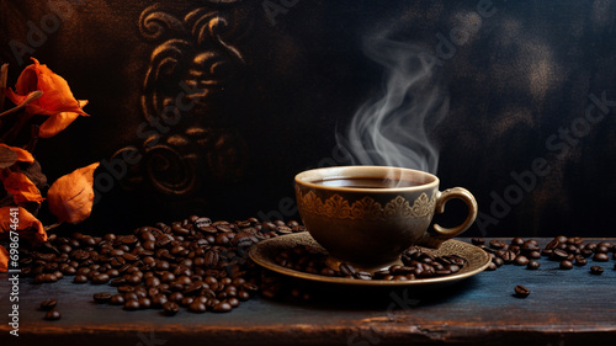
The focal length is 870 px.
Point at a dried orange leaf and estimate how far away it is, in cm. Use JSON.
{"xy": [73, 195], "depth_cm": 59.2}
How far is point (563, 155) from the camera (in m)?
0.67
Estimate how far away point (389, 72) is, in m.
0.65
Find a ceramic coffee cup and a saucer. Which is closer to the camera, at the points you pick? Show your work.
Ceramic coffee cup: at (375, 212), depth ≈ 50.7 cm
Saucer: at (303, 239), depth ≈ 59.5 cm
Comparison: 50.7 < 59.5
Answer: ceramic coffee cup
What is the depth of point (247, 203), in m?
0.68
